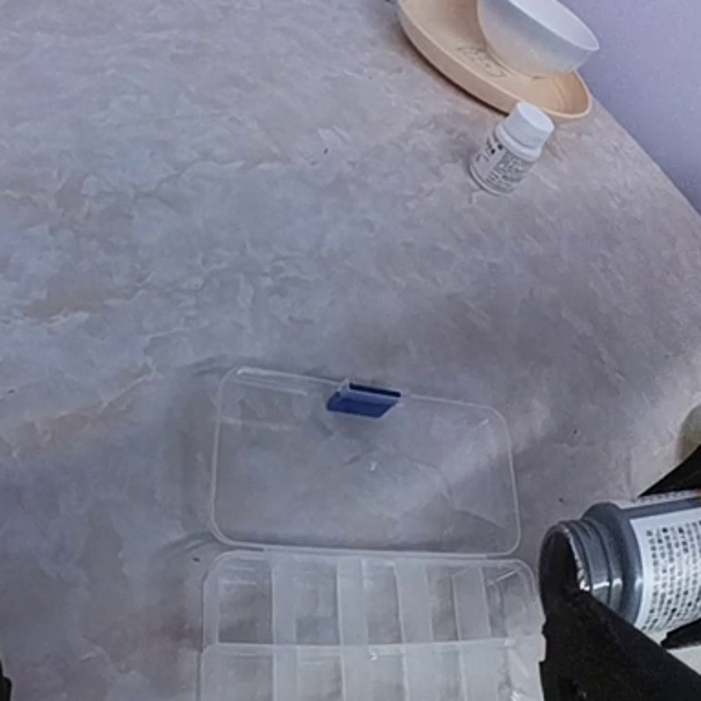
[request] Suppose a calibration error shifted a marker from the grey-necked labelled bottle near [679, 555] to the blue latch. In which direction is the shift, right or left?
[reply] left
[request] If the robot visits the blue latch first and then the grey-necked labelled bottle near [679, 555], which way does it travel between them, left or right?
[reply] right
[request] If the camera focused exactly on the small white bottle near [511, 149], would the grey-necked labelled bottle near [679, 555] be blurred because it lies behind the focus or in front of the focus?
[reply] in front of the focus
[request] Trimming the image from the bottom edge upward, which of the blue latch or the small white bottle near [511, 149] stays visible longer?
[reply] the small white bottle
